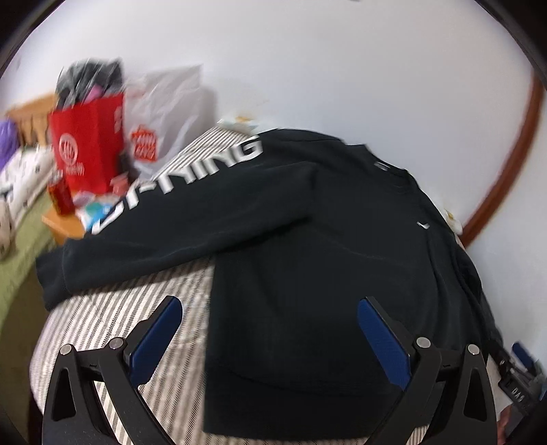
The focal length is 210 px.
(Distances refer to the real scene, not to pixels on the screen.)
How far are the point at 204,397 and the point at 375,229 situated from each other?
348mm

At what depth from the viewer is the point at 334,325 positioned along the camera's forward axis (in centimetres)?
18.7

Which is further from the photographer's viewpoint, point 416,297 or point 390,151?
point 390,151

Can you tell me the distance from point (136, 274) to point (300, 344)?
0.162 metres

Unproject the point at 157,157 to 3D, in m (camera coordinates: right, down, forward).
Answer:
(-0.293, -0.204, 0.466)

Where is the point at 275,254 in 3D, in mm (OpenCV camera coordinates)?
(5, 19, 234)

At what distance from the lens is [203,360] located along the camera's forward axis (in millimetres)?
140

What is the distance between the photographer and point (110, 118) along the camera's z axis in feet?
1.181

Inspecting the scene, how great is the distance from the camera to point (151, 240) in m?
0.200

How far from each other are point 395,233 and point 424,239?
111 mm

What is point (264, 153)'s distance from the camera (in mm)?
375

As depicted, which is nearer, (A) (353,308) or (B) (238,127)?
(A) (353,308)

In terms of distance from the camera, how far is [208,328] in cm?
16.0

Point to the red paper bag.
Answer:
(86, 150)

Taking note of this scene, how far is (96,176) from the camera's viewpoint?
0.408 metres

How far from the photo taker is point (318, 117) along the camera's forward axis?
0.469 metres

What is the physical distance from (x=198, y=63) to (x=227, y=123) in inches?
8.08

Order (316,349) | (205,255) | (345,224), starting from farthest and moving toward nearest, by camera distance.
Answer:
1. (345,224)
2. (205,255)
3. (316,349)
